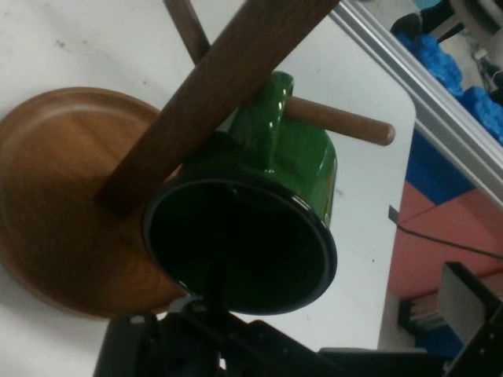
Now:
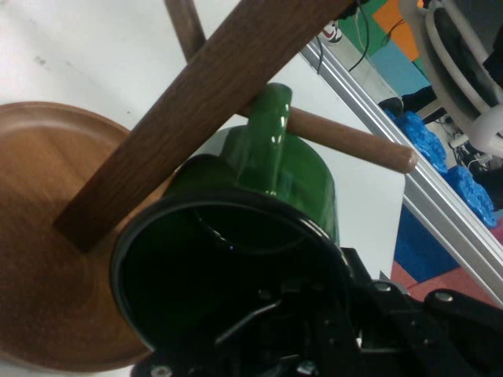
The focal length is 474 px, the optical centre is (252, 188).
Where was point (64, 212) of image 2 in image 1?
[102, 189]
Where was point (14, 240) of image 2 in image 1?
[64, 216]
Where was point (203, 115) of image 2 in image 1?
[212, 109]
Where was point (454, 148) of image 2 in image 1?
[478, 59]
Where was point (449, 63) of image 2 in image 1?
out of view
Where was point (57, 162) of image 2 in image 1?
[89, 142]
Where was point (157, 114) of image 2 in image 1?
[173, 110]
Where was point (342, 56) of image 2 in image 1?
out of view
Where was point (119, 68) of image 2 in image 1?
[131, 40]
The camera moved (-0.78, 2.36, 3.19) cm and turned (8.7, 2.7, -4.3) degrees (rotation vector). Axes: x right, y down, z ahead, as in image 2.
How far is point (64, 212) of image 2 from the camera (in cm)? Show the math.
Match in image 1: (102, 189)
Lens distortion: small
With the camera's turn undone = (102, 189) rotated by (-8.7, -2.7, 4.3) degrees = (73, 250)
Shift in y = 250 - 212 = 38 px
Pixels from centre = 250 - 188 = 62 px
Depth = (focal length · move down - pixels from centre · move ahead) / shift = (474 · 2.36 - 62 · 3.19) / 38 = (1118.64 - 197.78) / 38 = 920.86 / 38 = 24.2 cm
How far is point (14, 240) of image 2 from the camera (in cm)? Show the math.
Match in image 1: (64, 216)
Lens distortion: small
With the camera's turn undone = (64, 216) rotated by (-8.7, -2.7, 4.3) degrees = (29, 275)
Shift in y = 275 - 240 = 35 px
Pixels from centre = 275 - 188 = 87 px
Depth = (focal length · move down - pixels from centre · move ahead) / shift = (474 · 2.36 - 87 · 3.19) / 35 = (1118.64 - 277.53) / 35 = 841.11 / 35 = 24.0 cm
